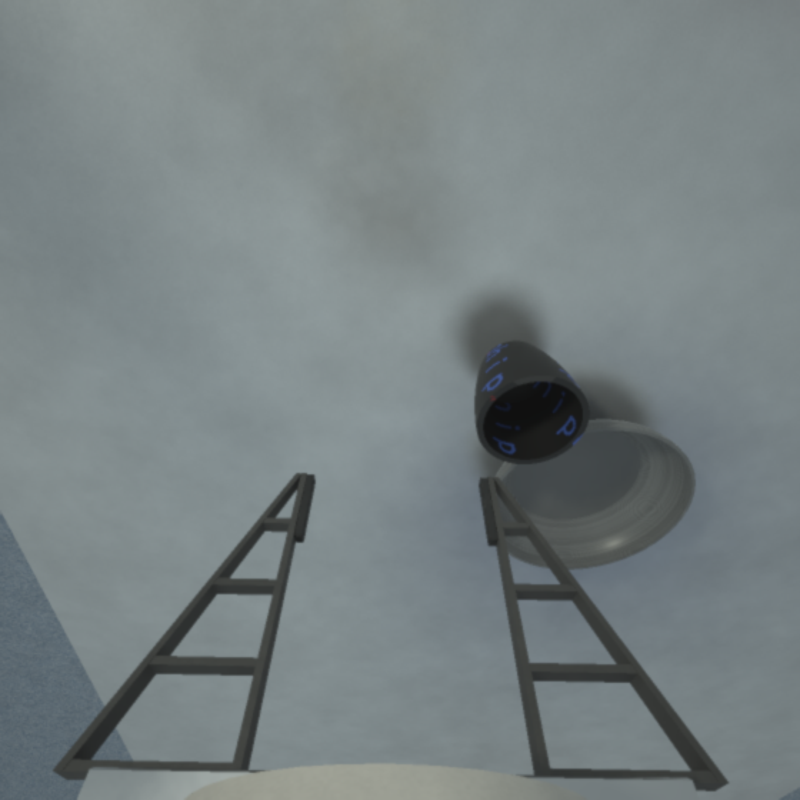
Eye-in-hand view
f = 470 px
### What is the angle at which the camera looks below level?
55 degrees

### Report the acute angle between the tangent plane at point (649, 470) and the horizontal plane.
37 degrees

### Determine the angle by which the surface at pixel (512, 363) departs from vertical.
7 degrees

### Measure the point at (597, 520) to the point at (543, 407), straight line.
5 inches

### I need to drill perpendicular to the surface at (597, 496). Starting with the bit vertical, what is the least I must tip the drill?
0 degrees

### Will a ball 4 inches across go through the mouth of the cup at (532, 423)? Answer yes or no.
no

